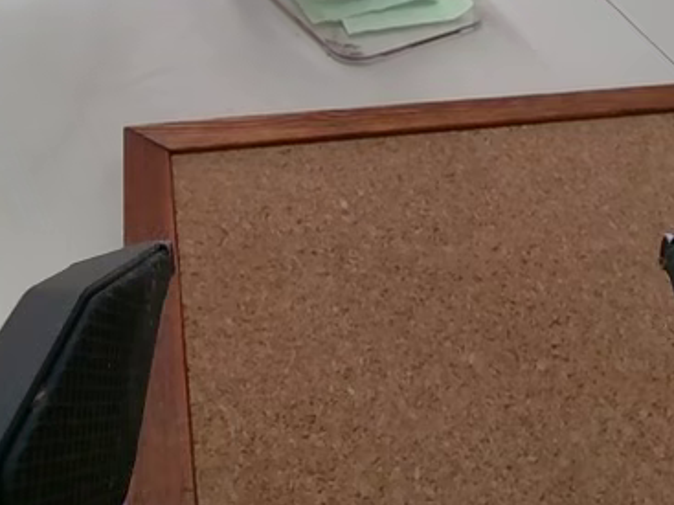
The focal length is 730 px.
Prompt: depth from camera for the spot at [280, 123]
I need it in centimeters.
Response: 30.3

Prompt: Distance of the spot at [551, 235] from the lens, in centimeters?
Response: 26.7

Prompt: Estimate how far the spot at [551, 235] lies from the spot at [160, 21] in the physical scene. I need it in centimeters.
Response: 24.0

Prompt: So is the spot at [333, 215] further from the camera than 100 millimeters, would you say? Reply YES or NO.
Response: YES

